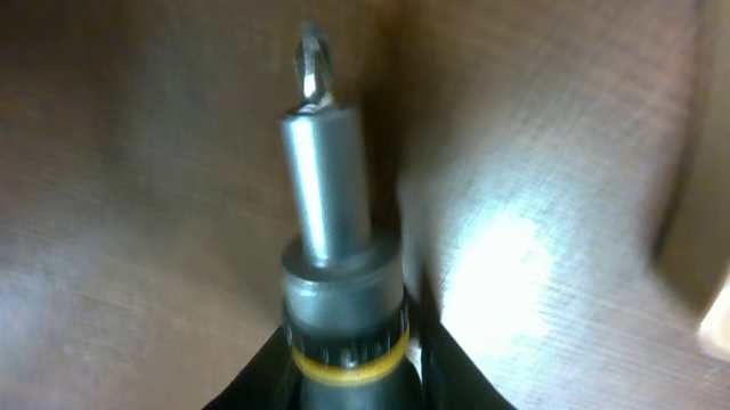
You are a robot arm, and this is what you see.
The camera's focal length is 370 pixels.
how far is the spot at pixel (71, 85) from the screwdriver at (331, 170) in real life
Use m. Leave out the unit. -> 0.052
Tell me the distance from the viewpoint to the screwdriver at (331, 170). Use m. Leave out the unit. -> 0.065
The spot at pixel (557, 126): more than 0.1m from the lens or not? -> no
Say the depth of the spot at pixel (413, 39). Use m. Leave out the unit. -> 0.062
